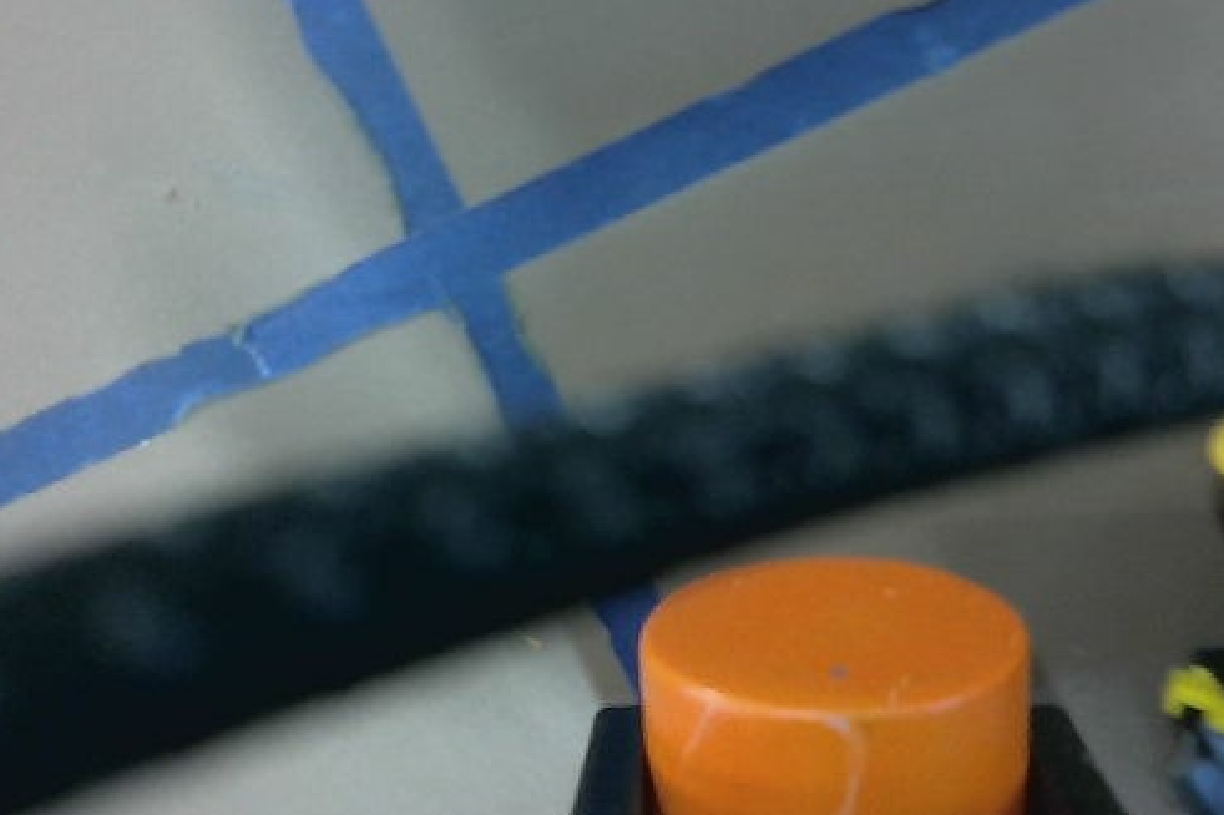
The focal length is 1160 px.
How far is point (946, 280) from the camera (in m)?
0.163
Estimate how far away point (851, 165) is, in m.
0.160
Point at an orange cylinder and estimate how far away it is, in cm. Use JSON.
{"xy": [838, 701], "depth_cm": 12.1}
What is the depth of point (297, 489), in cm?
16.7
